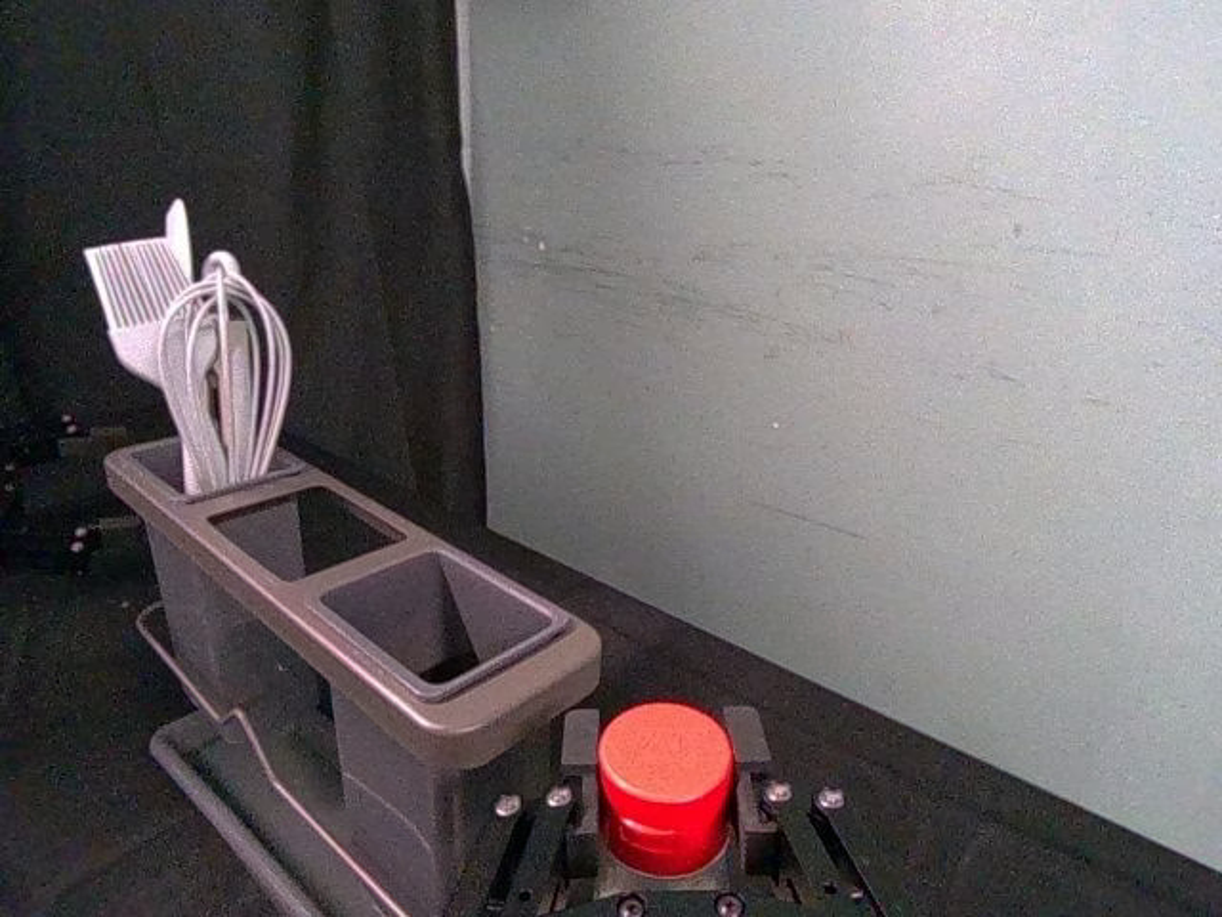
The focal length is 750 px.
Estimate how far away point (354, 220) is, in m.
0.89
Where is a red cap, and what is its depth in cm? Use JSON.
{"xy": [667, 784], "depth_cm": 11.7}
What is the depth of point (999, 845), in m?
0.35
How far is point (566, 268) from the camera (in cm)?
89.0
